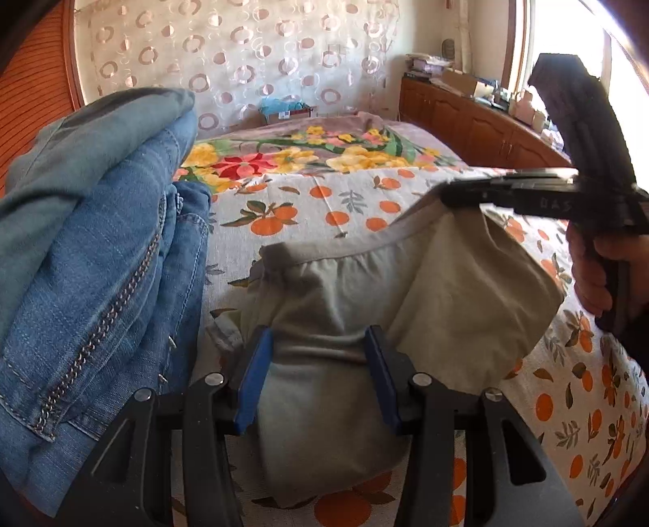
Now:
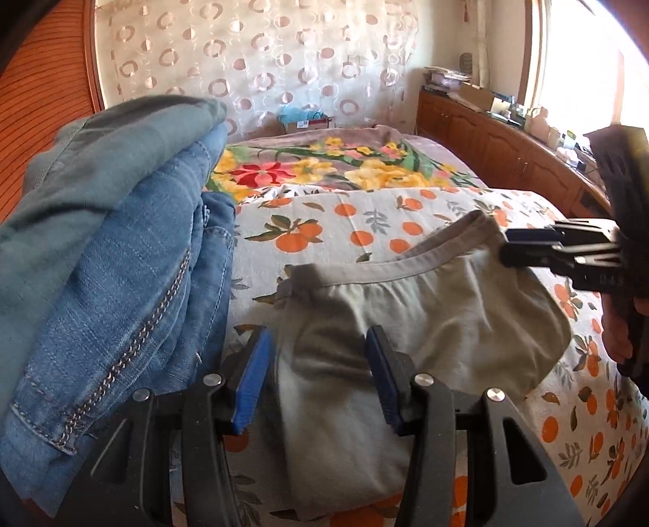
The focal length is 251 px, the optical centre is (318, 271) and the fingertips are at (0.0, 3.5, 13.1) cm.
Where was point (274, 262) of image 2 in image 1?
[249, 246]
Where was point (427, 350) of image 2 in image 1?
[401, 321]
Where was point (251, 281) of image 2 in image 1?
[226, 266]
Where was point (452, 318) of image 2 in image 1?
[428, 286]
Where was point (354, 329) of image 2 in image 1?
[327, 307]
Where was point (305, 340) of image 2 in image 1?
[279, 322]
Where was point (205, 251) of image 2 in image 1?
[178, 238]
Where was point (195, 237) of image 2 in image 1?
[168, 224]
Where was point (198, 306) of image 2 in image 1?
[170, 291]
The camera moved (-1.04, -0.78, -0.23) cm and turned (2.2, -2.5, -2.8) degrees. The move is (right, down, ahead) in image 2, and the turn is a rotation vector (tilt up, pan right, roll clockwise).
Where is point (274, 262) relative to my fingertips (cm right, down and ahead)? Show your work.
Same point in image 1: (249, 246)
Lens distortion: too large to triangulate
Depth ≈ 19.6 cm
Right of the camera = (x − centre x) × depth / focal length = (274 − 318) × 19.6 / 251 = -3.4 cm
Down from the camera = (y − centre y) × depth / focal length = (262 − 271) × 19.6 / 251 = -0.7 cm
Offset = (right, down, depth) − fingertips = (-3.4, -0.7, 19.6) − (0.0, 3.5, 13.1) = (-3.4, -4.2, 6.5) cm
Would closing now pinch that exact spot? no
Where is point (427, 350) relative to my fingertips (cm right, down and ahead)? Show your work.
Same point in image 1: (401, 321)
Lens distortion: too large to triangulate
Depth ≈ 12.7 cm
Right of the camera ≈ 6.1 cm
Down from the camera ≈ 4.5 cm
Offset = (right, down, depth) − fingertips = (6.1, 4.5, 12.7) − (0.0, 3.5, 13.1) = (6.1, 1.0, -0.4) cm
Would closing now pinch that exact spot? no
